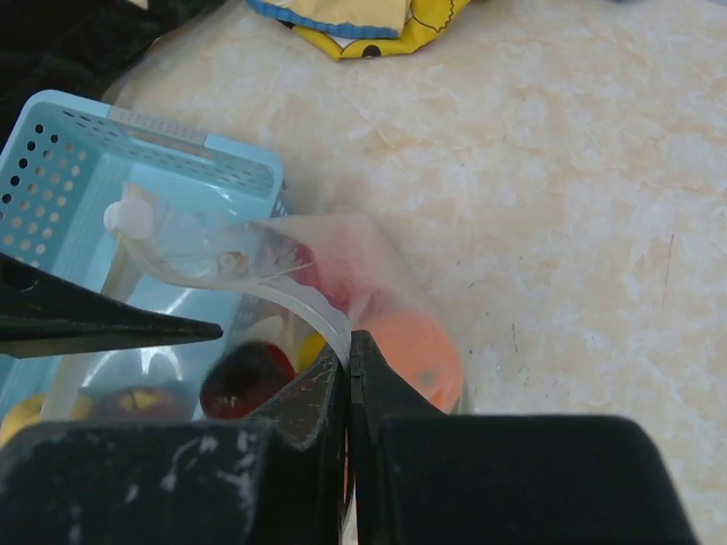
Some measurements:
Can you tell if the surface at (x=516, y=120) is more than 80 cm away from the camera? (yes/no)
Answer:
no
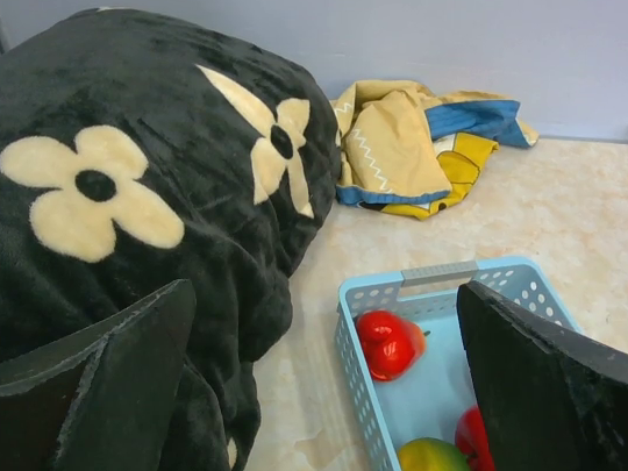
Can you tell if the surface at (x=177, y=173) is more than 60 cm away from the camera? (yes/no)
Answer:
no
